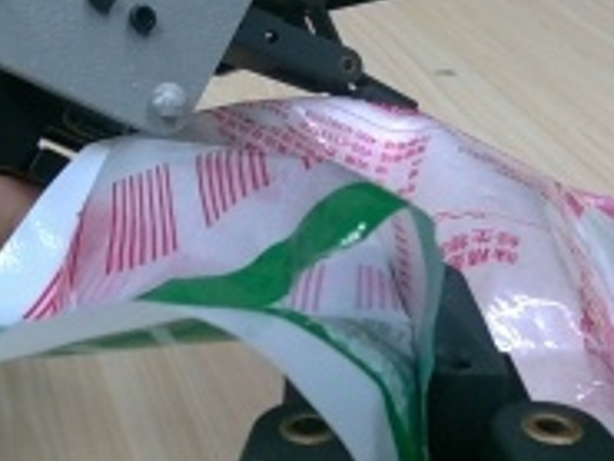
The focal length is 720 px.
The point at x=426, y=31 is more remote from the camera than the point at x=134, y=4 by seventeen inches.
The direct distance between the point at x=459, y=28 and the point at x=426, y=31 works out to one inch.
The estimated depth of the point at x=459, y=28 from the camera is twenty-one inches.
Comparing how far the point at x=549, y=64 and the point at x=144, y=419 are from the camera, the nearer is the point at x=144, y=419.
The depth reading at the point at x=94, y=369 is thirteen inches.
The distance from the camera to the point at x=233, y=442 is twelve inches.
